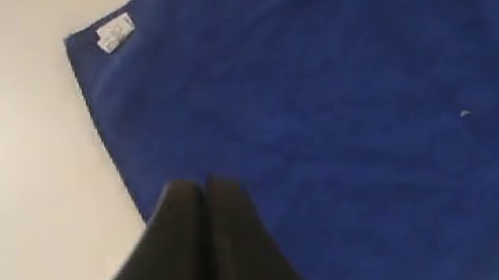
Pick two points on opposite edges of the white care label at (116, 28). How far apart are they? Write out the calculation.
Actual size ≈ 3.3 cm
Endpoints: (99, 46), (129, 16)
Size in pixels = √((129 - 99)² + (46 - 16)²) = 42 px
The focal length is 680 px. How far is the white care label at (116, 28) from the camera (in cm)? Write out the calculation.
Depth = focal length · actual size / size in pixels = 680 · 3.3 / 42 = 53.4 cm
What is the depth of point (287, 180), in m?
0.44
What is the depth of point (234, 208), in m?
0.10
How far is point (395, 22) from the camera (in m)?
0.46
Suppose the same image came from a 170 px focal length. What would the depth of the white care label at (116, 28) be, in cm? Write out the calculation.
Depth = focal length · actual size / size in pixels = 170 · 3.3 / 42 = 13.4 cm
